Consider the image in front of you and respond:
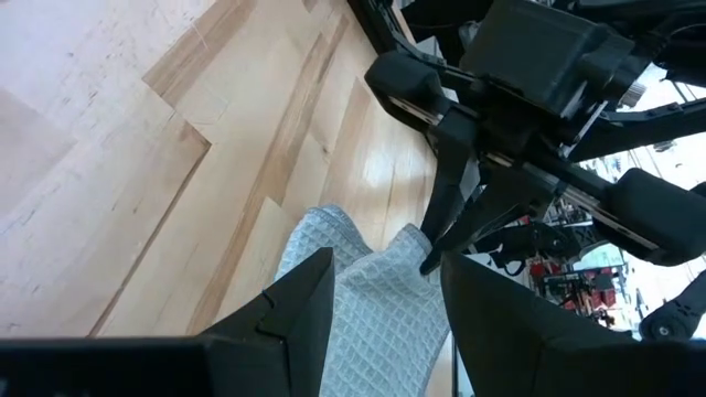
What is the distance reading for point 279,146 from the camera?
0.778 ft

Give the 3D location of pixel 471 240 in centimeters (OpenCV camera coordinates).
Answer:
(6.6, 2.2, 20.3)

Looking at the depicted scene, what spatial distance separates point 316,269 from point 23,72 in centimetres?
12.9

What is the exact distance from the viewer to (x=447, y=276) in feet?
0.328

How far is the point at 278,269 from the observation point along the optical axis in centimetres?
21.0

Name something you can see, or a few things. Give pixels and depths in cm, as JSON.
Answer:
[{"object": "towel", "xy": [364, 298], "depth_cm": 20.0}]

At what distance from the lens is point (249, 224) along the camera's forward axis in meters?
0.200

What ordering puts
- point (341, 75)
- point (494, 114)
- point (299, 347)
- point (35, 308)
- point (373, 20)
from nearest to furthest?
point (299, 347) < point (35, 308) < point (494, 114) < point (341, 75) < point (373, 20)

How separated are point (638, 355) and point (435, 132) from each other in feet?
0.547

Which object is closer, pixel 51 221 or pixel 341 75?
pixel 51 221

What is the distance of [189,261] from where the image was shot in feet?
0.535

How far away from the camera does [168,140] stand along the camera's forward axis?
16.8cm

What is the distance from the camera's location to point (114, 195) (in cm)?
14.2

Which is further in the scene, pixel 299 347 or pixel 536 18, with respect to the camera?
pixel 536 18

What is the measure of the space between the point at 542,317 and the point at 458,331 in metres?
0.032

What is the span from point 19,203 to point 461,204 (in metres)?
0.201

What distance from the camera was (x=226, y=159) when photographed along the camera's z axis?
19.5 cm

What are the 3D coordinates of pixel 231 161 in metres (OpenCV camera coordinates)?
(-0.069, -0.022, 0.198)
